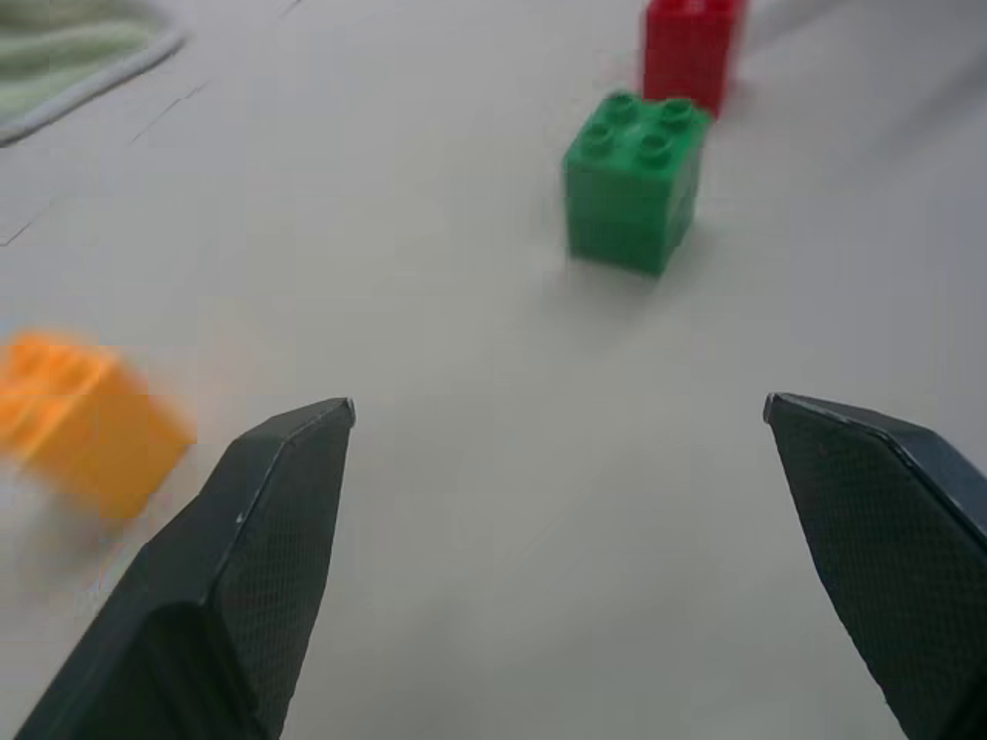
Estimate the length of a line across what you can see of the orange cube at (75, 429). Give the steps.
Actual span: about 3.2 cm
Edges: (45, 476), (121, 362)
Span in pixels = sqrt((121 - 45)^2 + (476 - 362)^2) = 137 px
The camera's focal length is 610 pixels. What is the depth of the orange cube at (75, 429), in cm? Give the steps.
Distance from the camera = focal length * actual span / span in pixels = 610 * 3.2 / 137 = 14.2 cm
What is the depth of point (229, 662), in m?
0.058
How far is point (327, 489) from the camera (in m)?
0.087
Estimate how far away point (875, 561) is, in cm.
7.3
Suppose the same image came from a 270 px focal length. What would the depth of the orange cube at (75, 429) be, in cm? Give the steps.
Distance from the camera = focal length * actual span / span in pixels = 270 * 3.2 / 137 = 6.3 cm
